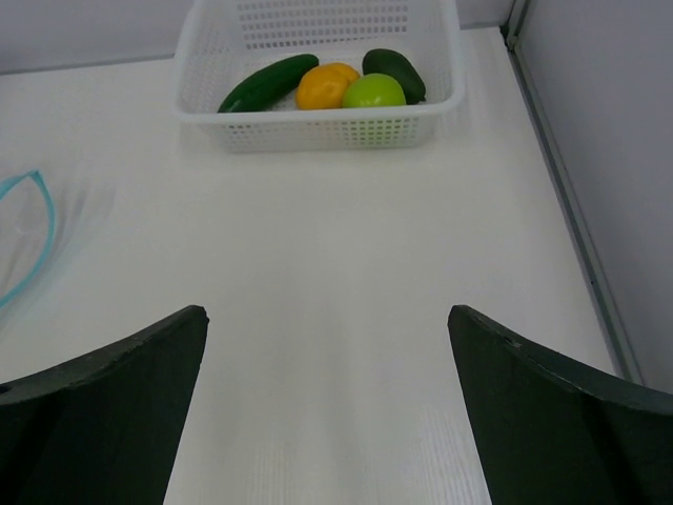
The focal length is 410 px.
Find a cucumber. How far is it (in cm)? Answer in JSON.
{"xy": [271, 83], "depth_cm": 55.7}
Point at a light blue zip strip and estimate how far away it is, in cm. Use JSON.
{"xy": [15, 181], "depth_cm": 56.8}
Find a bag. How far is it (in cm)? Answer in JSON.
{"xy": [26, 204], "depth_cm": 55.9}
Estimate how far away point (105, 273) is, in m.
0.50
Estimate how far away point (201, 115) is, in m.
0.46
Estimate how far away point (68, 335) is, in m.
0.47
